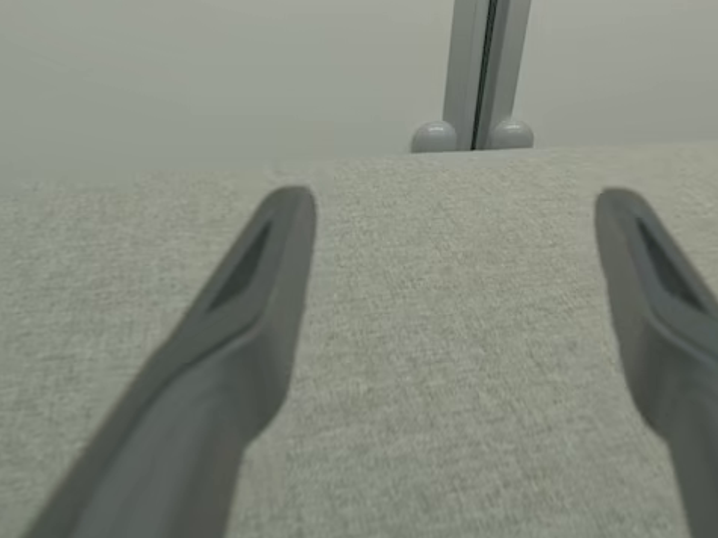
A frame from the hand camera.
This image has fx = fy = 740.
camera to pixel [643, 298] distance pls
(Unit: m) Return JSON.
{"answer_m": 0.082}

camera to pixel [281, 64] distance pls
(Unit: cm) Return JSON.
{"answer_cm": 56.2}

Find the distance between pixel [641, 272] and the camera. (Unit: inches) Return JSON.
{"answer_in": 3.4}

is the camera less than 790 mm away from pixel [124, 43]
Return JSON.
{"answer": true}

